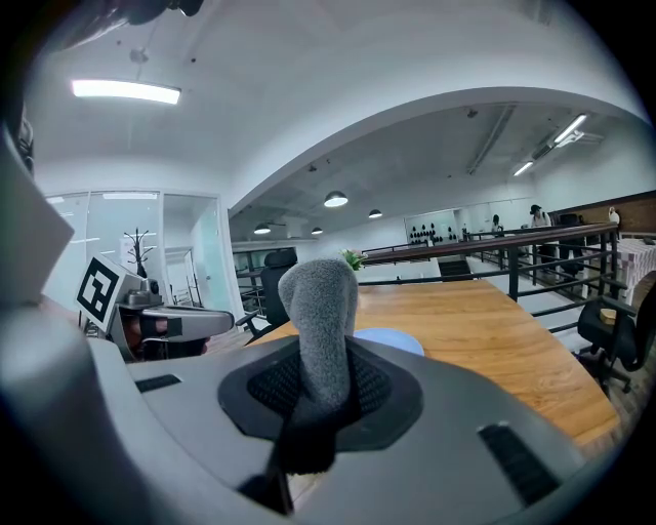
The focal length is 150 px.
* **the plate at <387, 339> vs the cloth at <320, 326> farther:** plate
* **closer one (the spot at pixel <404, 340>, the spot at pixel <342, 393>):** spot at pixel <342, 393>
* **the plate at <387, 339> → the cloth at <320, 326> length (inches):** 18.0
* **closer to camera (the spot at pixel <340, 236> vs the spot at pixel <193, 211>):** spot at pixel <193, 211>
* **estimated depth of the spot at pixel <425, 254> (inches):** 39.5
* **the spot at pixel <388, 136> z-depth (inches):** 100.3
